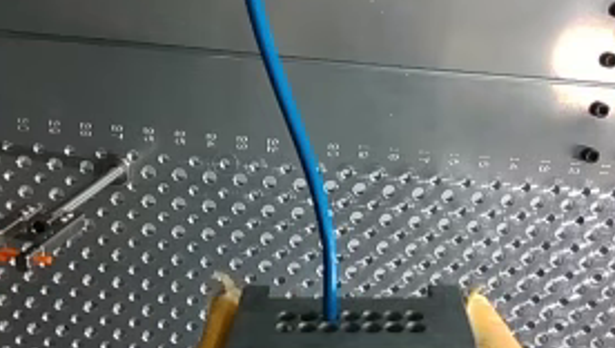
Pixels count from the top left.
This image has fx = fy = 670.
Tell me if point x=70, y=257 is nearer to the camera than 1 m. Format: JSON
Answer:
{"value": true}
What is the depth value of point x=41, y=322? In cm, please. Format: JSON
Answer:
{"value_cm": 48}
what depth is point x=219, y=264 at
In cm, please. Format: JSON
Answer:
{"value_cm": 46}
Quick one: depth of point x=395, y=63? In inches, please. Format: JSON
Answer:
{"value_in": 17}
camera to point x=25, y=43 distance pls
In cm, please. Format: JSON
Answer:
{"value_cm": 43}
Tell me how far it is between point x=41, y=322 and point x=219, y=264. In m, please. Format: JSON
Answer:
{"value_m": 0.13}
